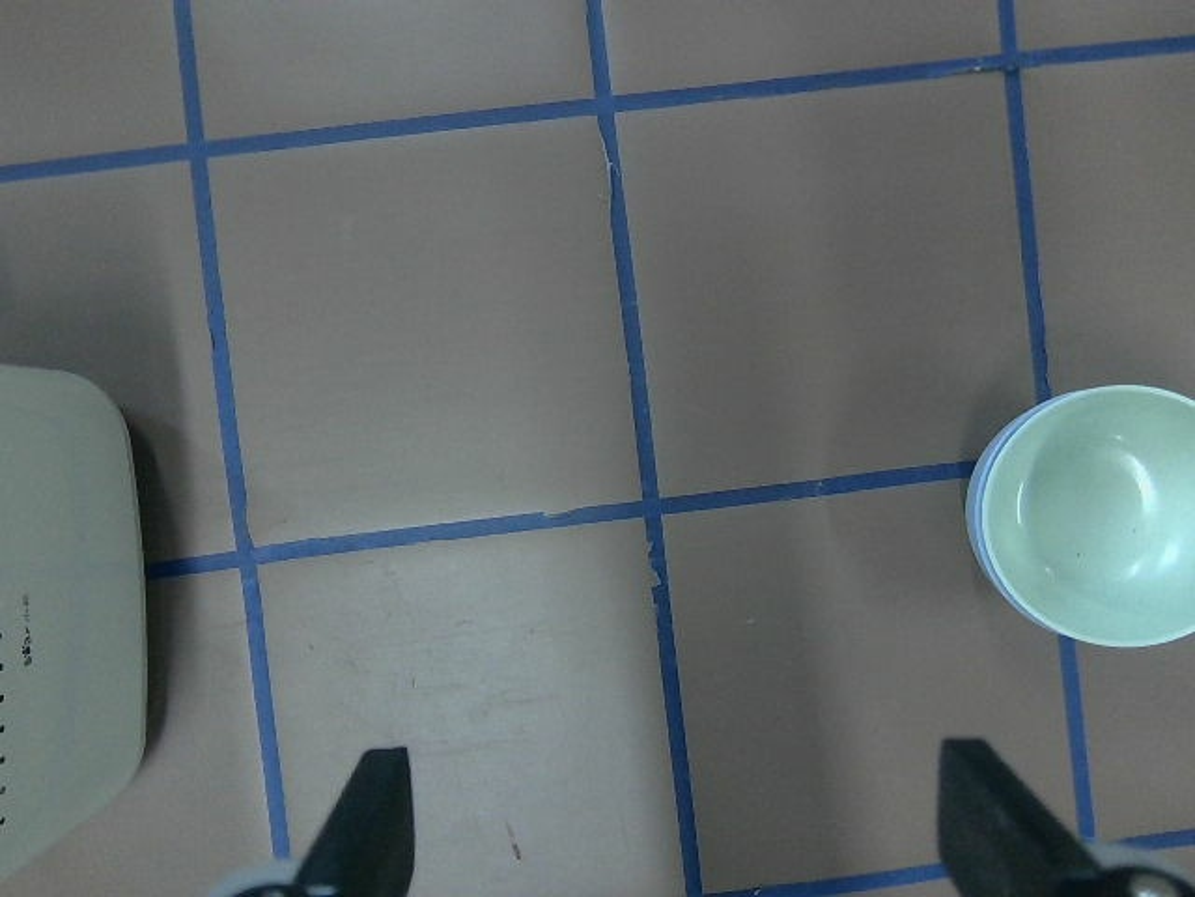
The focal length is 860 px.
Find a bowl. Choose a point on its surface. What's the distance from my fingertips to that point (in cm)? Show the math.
Where the fingertips would meet: pixel (669, 761), depth ~ 16.0 cm
Bowl: pixel (1080, 494), depth ~ 51.4 cm
Ahead = object depth - fingertip depth = 51.4 - 16.0 = 35.4 cm
Right of the fingertips ~ 27.1 cm
Down from the fingertips ~ -3.0 cm
Distance = sqrt(ahead**2 + right**2 + down**2) = sqrt(35.4**2 + 27.1**2 + (-3.0)**2) = 44.7 cm
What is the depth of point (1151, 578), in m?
0.505
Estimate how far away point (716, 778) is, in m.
0.520
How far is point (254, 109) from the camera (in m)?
0.511
